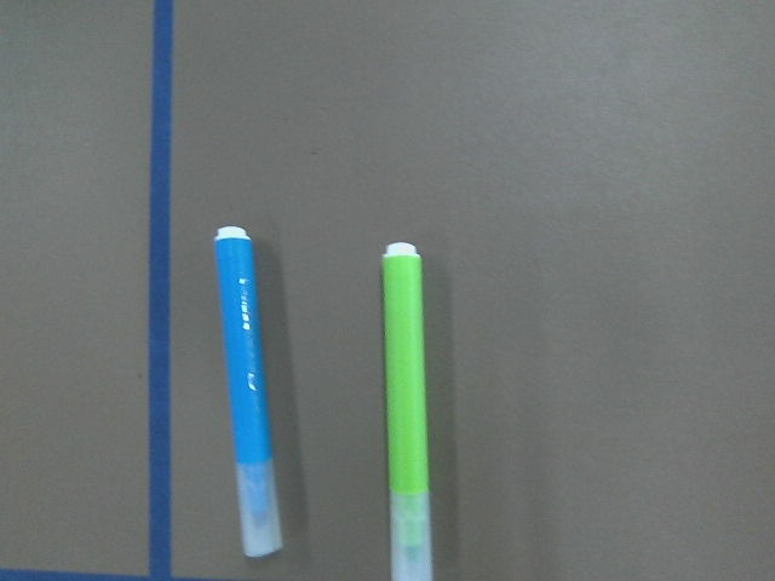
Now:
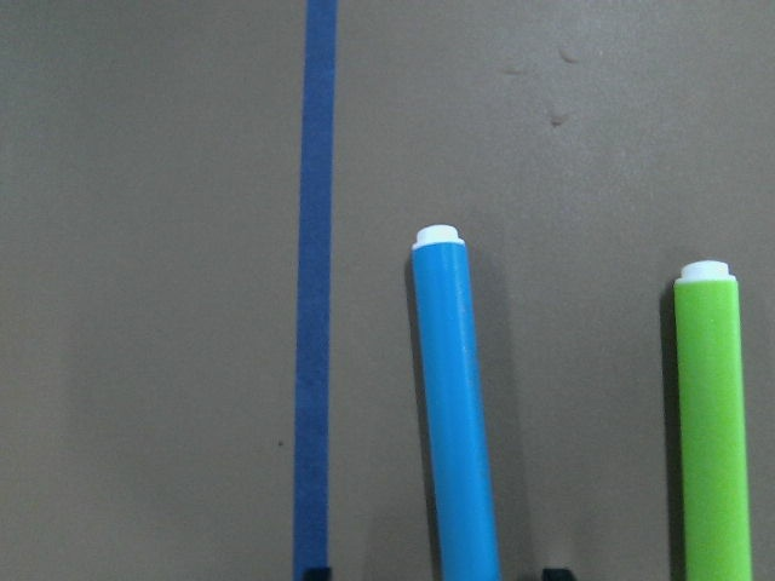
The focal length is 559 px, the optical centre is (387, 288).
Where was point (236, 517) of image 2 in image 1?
[113, 425]
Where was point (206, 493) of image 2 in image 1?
[94, 410]
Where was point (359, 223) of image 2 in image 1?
[189, 226]
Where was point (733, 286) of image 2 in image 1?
[415, 260]
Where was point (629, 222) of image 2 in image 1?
[368, 217]
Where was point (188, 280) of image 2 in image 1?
[80, 269]
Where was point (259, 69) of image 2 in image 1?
[124, 120]
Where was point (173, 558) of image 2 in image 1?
[74, 452]
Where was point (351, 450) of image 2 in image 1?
[184, 380]
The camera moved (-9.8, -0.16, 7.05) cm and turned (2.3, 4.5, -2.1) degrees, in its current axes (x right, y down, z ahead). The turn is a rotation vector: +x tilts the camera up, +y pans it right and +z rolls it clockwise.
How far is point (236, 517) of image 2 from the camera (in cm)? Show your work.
Same point in image 1: (113, 425)
Lens distortion: small
Without the rotation = (113, 425) rotated by (-2.3, -4.5, 2.1) degrees = (47, 444)
Disparity in x = 47 − 236 = -189 px
Pixels from centre = 47 − 387 = -340 px
Depth = (focal length × move right − pixels from centre × move ahead) ÷ disparity = (559 × (-9.8) − (-340) × 7.05) ÷ (-189) = (-5478.2 − (-2397)) ÷ (-189) = -3081.2 ÷ (-189) = 16.3 cm
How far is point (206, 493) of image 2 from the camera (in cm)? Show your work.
Same point in image 1: (94, 410)
Lens distortion: small
Without the rotation = (94, 410) rotated by (-2.3, -4.5, 2.1) degrees = (27, 428)
Disparity in x = 27 − 206 = -179 px
Pixels from centre = 27 − 387 = -360 px
Depth = (focal length × move right − pixels from centre × move ahead) ÷ disparity = (559 × (-9.8) − (-360) × 7.05) ÷ (-179) = (-5478.2 − (-2538)) ÷ (-179) = -2940.2 ÷ (-179) = 16.4 cm
